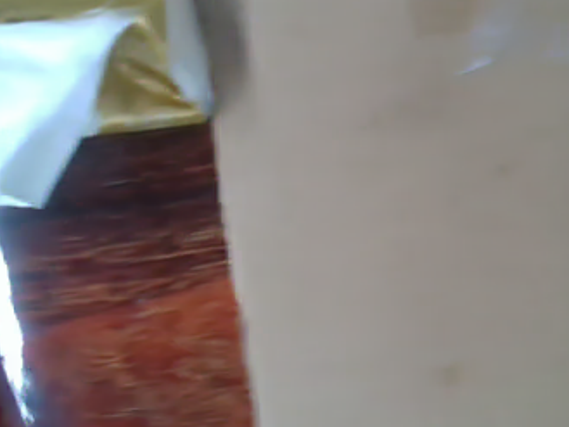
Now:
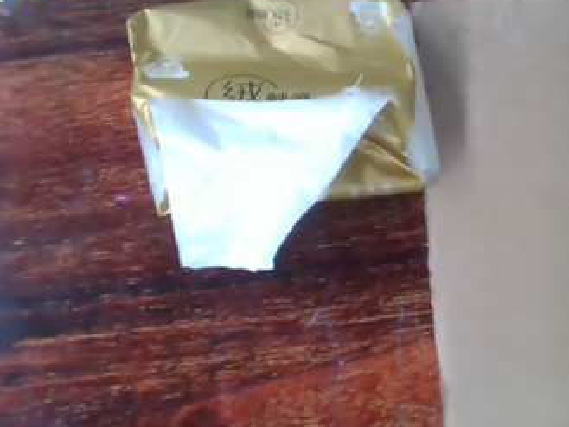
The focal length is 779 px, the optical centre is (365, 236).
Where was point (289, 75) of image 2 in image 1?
[45, 1]
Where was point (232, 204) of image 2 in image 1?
out of view
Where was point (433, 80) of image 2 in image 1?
[213, 10]
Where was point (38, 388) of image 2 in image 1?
out of view
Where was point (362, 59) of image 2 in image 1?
out of view
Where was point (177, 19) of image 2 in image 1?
out of view
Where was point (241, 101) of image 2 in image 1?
out of view
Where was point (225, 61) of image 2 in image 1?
out of view
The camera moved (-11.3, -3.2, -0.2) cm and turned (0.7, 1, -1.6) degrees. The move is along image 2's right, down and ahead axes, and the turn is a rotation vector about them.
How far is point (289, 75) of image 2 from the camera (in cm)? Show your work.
In image 1: (45, 1)
Lens distortion: small
With the camera's turn undone = (45, 1) rotated by (-0.7, -1, 1.6) degrees = (37, 1)
Disparity in x = 37 − 289 = -252 px
Pixels from centre = 37 − 365 = -328 px
Depth = (focal length × move right − pixels from centre × move ahead) ÷ disparity = (779 × (-11.3) − (-328) × (-0.2)) ÷ (-252) = (-8802.7 − 65.6) ÷ (-252) = -8868.3 ÷ (-252) = 35.2 cm
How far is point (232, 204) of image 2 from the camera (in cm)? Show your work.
In image 1: out of view, so can't triangulate
Depth ≈ 36.1 cm
